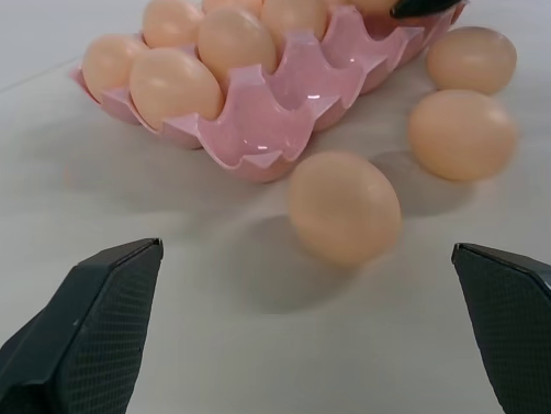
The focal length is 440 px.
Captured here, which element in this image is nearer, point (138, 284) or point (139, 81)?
point (138, 284)

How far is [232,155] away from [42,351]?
0.491ft

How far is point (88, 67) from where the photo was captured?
223mm

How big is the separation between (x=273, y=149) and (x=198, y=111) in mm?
39

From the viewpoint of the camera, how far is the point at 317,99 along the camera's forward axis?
22.5 cm

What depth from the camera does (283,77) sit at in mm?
223

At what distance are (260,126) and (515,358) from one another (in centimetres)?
15.4

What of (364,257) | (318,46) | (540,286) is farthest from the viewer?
(318,46)

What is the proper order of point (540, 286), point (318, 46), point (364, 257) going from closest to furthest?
point (540, 286) < point (364, 257) < point (318, 46)

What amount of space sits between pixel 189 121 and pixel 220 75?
0.133 feet

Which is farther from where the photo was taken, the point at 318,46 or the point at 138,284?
the point at 318,46

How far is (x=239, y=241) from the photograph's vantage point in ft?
0.648

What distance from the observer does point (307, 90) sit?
0.751 feet

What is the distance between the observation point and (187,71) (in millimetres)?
201

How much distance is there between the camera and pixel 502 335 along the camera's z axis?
0.080 m

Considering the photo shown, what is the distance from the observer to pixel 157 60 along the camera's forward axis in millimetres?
202

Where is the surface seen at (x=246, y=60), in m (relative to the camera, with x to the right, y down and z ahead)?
(-0.014, -0.072, 0.217)

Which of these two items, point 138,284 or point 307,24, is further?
point 307,24

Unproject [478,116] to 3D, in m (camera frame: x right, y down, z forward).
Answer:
(0.092, -0.041, 0.197)

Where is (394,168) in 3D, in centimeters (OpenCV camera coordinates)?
(6.2, -2.0, 22.8)

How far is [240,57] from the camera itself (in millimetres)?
216

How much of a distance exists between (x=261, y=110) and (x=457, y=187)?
4.07 inches

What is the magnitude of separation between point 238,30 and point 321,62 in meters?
0.045
